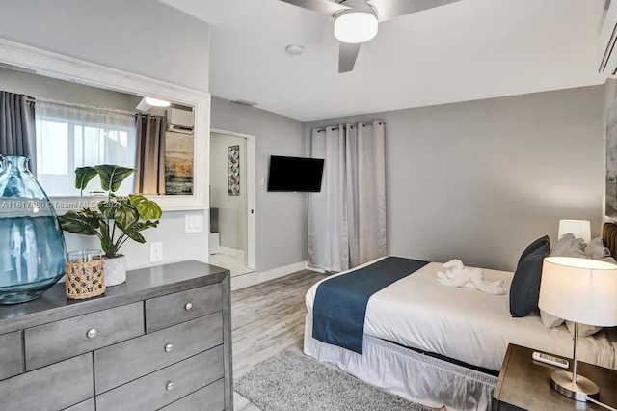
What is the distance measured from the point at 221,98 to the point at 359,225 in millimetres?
2658

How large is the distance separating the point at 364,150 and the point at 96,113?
3.73 metres

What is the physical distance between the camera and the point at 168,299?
152 cm

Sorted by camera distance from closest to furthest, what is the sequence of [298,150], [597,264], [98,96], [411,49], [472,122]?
[597,264] < [98,96] < [411,49] < [472,122] < [298,150]

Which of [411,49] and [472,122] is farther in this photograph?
[472,122]

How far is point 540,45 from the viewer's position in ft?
8.11

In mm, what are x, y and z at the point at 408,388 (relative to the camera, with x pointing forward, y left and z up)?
(2172, -690, -1262)

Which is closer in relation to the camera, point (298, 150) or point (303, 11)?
point (303, 11)

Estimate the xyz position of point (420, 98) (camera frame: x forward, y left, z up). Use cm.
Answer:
(397, -142, 135)

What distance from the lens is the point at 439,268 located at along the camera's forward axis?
322cm

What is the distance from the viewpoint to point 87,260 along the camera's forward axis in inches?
53.3

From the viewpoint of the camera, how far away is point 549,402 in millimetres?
1180

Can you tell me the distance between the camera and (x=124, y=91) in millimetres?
1720

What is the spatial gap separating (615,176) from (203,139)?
2.86 metres

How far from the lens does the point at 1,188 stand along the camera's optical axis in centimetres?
122

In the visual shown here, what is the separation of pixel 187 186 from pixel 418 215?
3.36m

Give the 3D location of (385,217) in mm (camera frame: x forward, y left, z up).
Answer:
(4633, -1130, -178)

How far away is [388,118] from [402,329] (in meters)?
3.30

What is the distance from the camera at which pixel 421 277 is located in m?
2.89

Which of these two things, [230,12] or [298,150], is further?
[298,150]

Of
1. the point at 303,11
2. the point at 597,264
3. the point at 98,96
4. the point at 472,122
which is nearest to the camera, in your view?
the point at 597,264

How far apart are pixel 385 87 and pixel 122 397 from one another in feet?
11.4

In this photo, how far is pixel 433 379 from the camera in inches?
81.6
